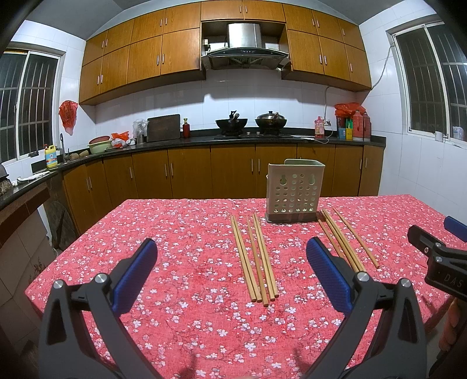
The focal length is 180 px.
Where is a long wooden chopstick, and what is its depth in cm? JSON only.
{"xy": [234, 228], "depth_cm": 40.0}
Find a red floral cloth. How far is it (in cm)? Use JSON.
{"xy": [193, 316], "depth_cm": 18.6}
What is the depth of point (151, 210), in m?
0.500
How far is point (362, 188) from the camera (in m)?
1.602
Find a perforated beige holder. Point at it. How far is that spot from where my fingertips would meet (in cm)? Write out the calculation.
Where the fingertips would meet: at (232, 237), depth ≈ 13.1 cm
Perforated beige holder: at (294, 182), depth ≈ 38.5 cm
Ahead = object depth − fingertip depth = 38.5 − 13.1 = 25.4 cm
Right of the fingertips ≈ 13.8 cm
Down from the fingertips ≈ -5.3 cm
Distance = √(ahead² + right² + down²) = √(25.4² + 13.8² + (-5.3)²) = 29.4 cm
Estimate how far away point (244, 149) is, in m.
1.473
